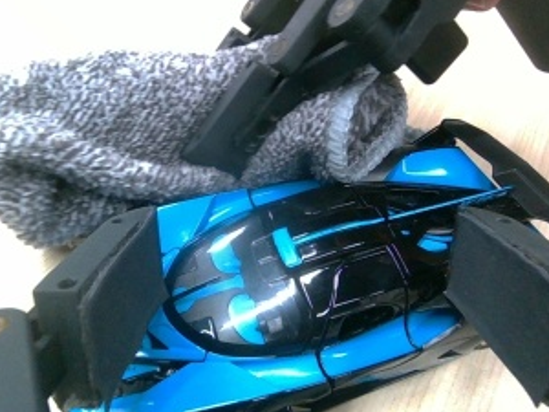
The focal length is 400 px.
Input: What's the extra depth of the spot at pixel (366,121) beyond the spot at pixel (136,295), in cm? Digits only.
Output: 4.6
Input: Relative to the camera, is the spot at pixel (474,101) farther off than the glossy blue-and-black toy race car at (308,288)? Write 1 for yes and 0 for no.
Output: 1
Input: How far is the spot at pixel (438,19) from me, looking through this camera, in cm? Digits only.
Output: 9.0
